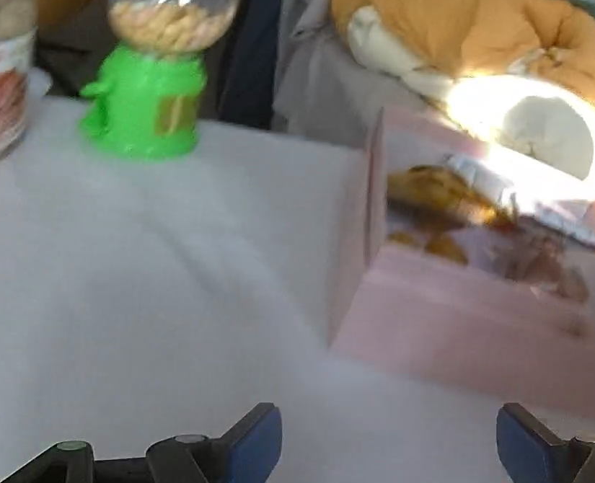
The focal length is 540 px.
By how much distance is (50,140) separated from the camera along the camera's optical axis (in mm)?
340

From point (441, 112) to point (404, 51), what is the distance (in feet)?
0.537

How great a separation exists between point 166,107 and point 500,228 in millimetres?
232

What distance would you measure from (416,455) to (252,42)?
4.857ft

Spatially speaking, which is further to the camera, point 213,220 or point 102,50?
point 102,50

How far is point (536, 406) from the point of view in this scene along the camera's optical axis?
0.261 m

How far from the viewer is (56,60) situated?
174.1 centimetres

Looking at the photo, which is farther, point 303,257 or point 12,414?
point 303,257

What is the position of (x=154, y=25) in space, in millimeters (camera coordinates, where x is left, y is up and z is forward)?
(93, 135, 313)

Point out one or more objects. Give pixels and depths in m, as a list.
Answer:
- green gumball-style dispenser (147, 51): 0.328 m
- white-covered table (24, 268): 0.241 m

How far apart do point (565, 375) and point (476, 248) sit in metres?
0.095

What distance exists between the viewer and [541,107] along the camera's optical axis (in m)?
0.788

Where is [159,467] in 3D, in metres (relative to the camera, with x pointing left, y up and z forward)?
(0.025, -0.039, 0.087)

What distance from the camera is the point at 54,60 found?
1.745m

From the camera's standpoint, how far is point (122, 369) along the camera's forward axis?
0.213 meters

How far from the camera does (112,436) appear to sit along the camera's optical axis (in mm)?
186

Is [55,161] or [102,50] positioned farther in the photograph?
[102,50]

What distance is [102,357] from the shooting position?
21.5 centimetres
